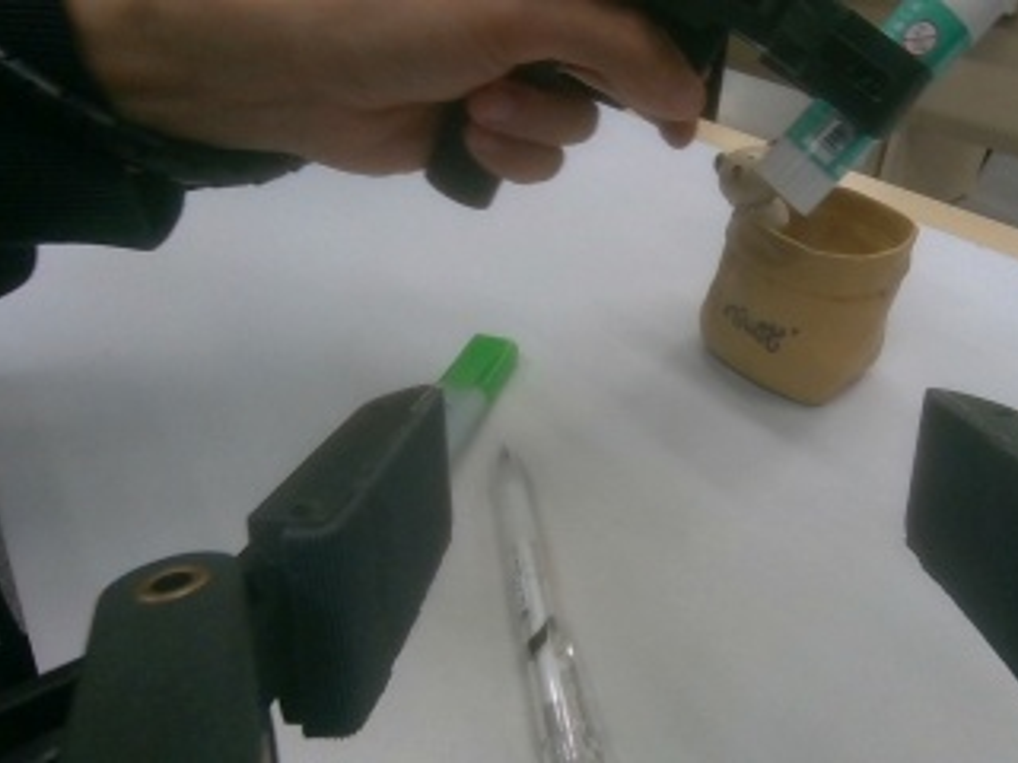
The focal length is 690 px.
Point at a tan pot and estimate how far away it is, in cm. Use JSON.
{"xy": [806, 281], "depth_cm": 27.8}
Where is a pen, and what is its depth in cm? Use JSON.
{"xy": [564, 720], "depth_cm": 19.2}
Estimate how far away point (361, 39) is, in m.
0.179
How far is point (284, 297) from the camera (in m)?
0.372
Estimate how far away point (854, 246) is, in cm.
31.8
